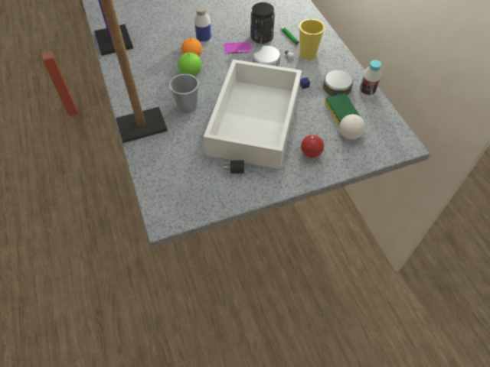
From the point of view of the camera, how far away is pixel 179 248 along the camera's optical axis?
2022 millimetres

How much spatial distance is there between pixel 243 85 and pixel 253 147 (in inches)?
11.83

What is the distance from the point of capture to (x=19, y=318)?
1837 mm

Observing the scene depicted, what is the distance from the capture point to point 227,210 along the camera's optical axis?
107.2cm

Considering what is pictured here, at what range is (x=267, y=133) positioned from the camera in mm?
1209

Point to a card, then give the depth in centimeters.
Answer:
(237,47), 141.8 centimeters

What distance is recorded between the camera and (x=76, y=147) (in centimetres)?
235.9

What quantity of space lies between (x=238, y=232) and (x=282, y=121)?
937mm

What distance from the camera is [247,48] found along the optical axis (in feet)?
4.644

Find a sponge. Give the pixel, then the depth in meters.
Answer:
(340, 107), 1.236 meters

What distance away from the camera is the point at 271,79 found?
128.6 cm

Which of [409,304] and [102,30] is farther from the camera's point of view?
[409,304]

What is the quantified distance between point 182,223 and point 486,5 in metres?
0.918

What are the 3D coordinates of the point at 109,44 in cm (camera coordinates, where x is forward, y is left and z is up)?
(140.3, 43.2, 44.1)

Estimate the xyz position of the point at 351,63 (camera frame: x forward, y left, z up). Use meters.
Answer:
(1.376, -0.333, 0.373)

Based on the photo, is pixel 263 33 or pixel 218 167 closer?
pixel 218 167

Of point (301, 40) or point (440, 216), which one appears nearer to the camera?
point (301, 40)

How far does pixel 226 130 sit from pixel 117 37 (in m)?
0.378

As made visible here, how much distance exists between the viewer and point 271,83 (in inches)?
51.18
